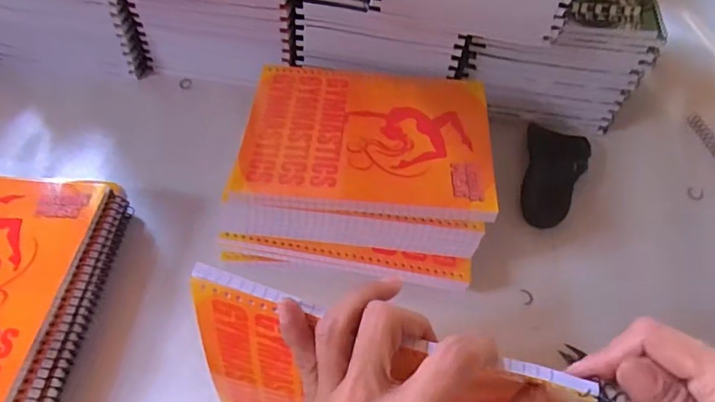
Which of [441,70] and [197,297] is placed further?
[441,70]

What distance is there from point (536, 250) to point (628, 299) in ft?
0.263

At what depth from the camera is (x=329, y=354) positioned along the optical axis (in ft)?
0.777

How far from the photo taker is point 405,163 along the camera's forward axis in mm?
412

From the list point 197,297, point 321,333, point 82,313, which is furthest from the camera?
point 82,313

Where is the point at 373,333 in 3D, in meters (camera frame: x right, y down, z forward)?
(0.007, 0.058, 0.234)

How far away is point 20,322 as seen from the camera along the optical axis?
356 mm

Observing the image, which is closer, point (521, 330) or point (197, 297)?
point (197, 297)

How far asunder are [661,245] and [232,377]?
1.211 ft

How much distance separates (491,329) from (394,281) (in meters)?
0.172

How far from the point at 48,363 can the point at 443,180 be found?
0.297m

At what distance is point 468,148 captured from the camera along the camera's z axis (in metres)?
0.423

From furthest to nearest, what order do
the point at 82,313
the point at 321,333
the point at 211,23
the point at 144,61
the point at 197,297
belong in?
the point at 144,61
the point at 211,23
the point at 82,313
the point at 197,297
the point at 321,333

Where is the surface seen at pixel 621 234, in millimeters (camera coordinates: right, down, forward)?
(232, 29, 459)

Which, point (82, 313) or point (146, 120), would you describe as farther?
point (146, 120)

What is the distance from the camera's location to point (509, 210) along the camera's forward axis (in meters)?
0.465

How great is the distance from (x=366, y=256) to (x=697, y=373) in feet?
0.790

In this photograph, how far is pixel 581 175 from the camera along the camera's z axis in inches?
19.28

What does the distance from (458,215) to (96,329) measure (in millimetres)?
280

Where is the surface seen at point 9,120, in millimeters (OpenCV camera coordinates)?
(-332, -77, 518)

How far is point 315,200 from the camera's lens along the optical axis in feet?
1.292

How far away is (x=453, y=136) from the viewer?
1.413 feet

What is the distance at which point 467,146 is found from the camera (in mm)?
423
